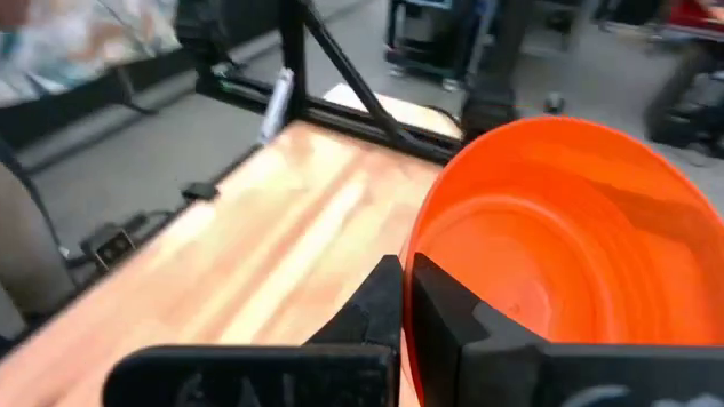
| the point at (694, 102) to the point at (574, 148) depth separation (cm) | 194.7 |
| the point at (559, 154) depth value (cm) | 15.0 |
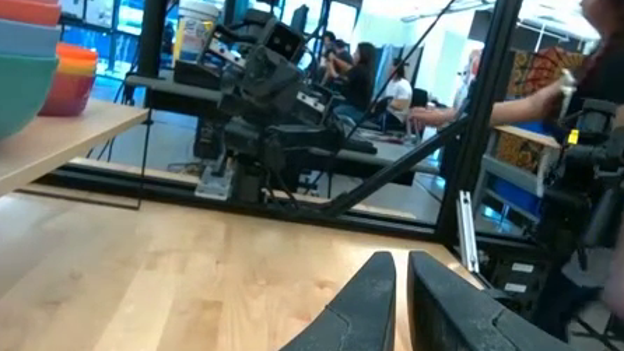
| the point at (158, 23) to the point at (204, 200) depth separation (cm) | 41.2 |
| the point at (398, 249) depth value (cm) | 72.4 |
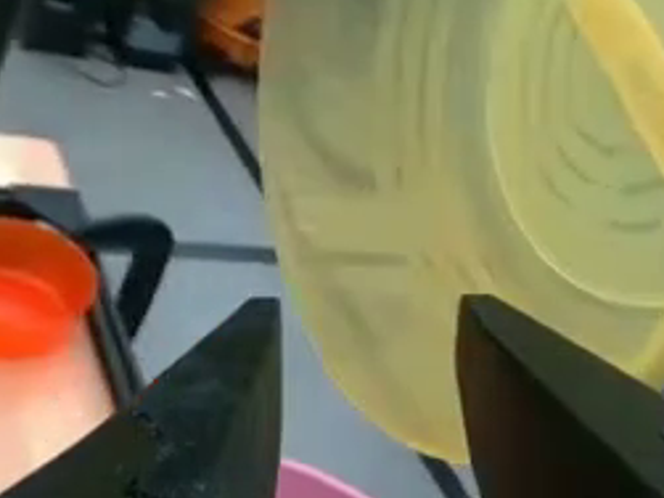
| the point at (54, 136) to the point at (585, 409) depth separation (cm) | 231.0 |
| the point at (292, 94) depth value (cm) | 19.4 |
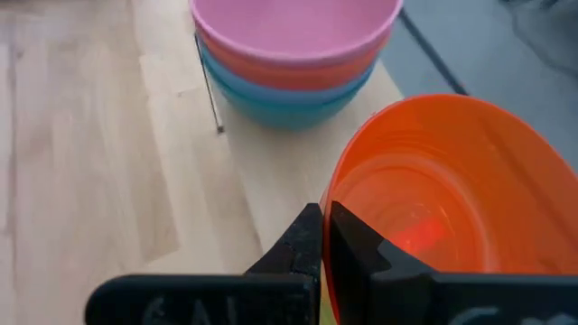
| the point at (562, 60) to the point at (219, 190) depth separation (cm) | 139.3 |
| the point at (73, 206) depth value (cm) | 38.7 |
